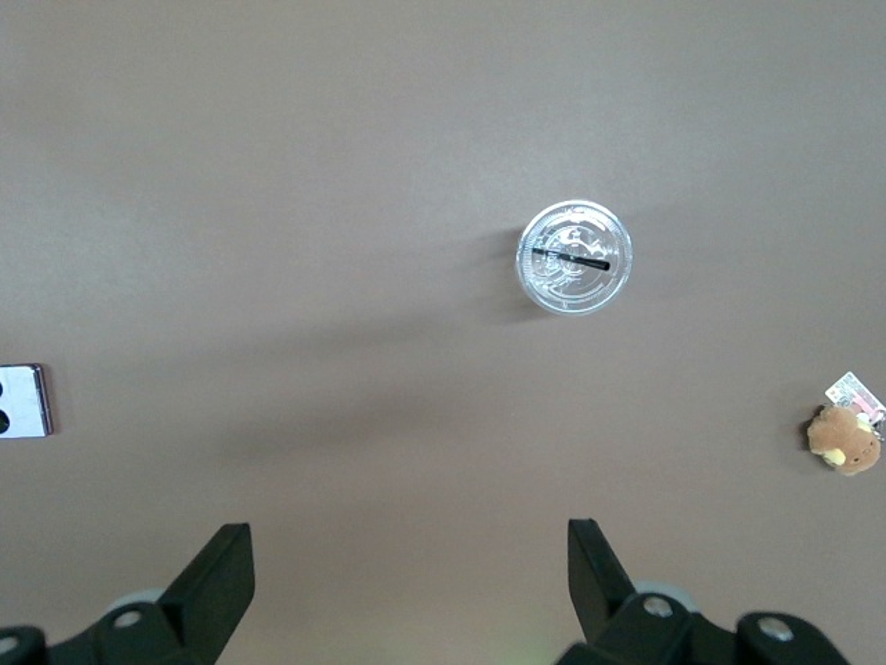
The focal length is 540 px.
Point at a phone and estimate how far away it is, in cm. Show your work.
Position in the image: (24, 401)
Endpoints: (26, 365), (26, 438)
Size in the image = 438 - 365 = 73 px
Physical size ≈ 8.7 cm
Distance from the camera = focal length · physical size / size in the image = 540 · 8.7 / 73 = 64.4 cm
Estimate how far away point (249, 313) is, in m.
0.61
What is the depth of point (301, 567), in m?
0.66
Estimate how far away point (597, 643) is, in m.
0.09
